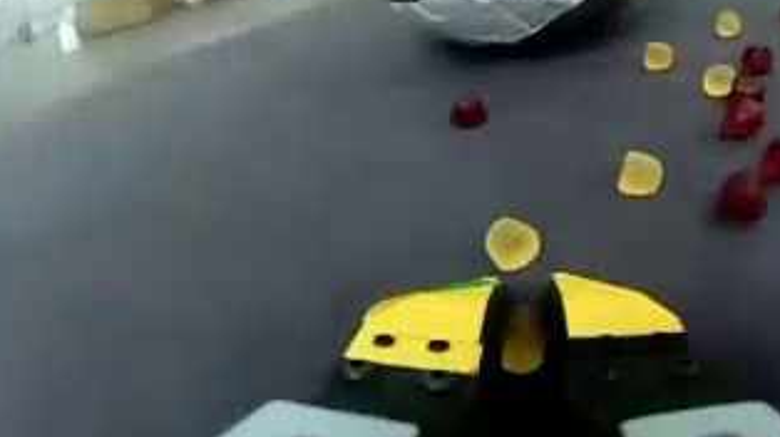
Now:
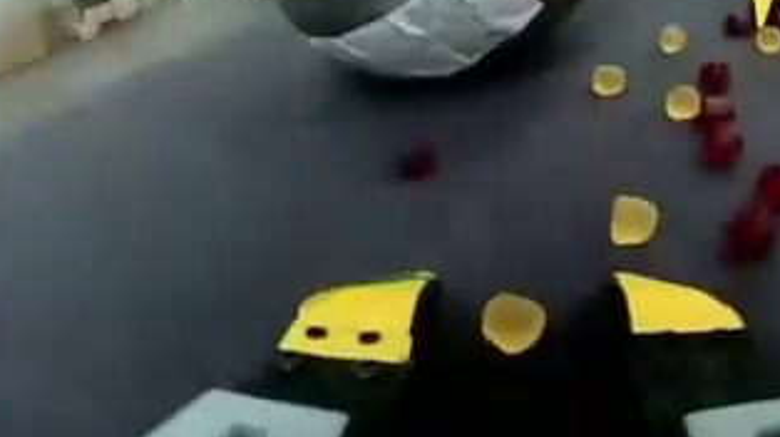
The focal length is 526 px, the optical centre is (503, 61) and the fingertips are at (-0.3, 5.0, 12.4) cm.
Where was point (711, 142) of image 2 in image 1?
[732, 117]
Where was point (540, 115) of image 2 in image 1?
[590, 83]
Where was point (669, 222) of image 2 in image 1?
[673, 181]
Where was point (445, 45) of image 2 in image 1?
[509, 14]
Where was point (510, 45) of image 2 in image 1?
[570, 18]
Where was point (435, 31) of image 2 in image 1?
[499, 0]
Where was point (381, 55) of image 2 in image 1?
[452, 20]
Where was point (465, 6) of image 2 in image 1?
out of view
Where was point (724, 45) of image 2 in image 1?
[777, 33]
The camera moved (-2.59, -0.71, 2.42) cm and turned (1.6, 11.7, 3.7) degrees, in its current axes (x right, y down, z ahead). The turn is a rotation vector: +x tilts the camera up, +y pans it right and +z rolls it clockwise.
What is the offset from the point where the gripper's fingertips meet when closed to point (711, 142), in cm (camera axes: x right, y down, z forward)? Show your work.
Match in image 1: (732, 117)
Lens distortion: significant, but it mostly cancels in the depth
Without the rotation = (732, 117) rotated by (-1.6, -11.7, -3.7) degrees = (617, 117)
Parallax in x = 617 - 711 = -94 px
Pixels from centre = 617 - 503 = 114 px
Depth = (focal length * move right - pixels from centre * move ahead) / parallax = (526 * (-2.59) - 114 * 2.42) / (-94) = (-1362.34 - 275.88) / (-94) = -1638.22 / (-94) = 17.4 cm
Right of the camera ≈ 7.3 cm
Down from the camera ≈ 2.9 cm
From the fingertips = (right, down, depth) - fingertips = (7.3, 2.9, 17.4) - (-0.3, 5.0, 12.4) = (7.6, -2.1, 5.0) cm
Between the fingers? no
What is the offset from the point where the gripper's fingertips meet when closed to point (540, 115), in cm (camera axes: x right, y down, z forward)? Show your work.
Match in image 1: (590, 83)
Lens distortion: small
Without the rotation = (590, 83) rotated by (-1.6, -11.7, -3.7) degrees = (484, 95)
Parallax in x = 484 - 540 = -56 px
Pixels from centre = 484 - 503 = -19 px
Depth = (focal length * move right - pixels from centre * move ahead) / parallax = (526 * (-2.59) - (-19) * 2.42) / (-56) = (-1362.34 - (-45.98)) / (-56) = -1316.36 / (-56) = 23.5 cm
Right of the camera = (x - centre x) * depth / focal length = (540 - 503) * 23.5 / 526 = 1.7 cm
Down from the camera = (y - centre y) * depth / focal length = (115 - 61) * 23.5 / 526 = 2.4 cm
From the fingertips = (right, down, depth) - fingertips = (1.7, 2.4, 23.5) - (-0.3, 5.0, 12.4) = (2.0, -2.6, 11.1) cm
Between the fingers? no
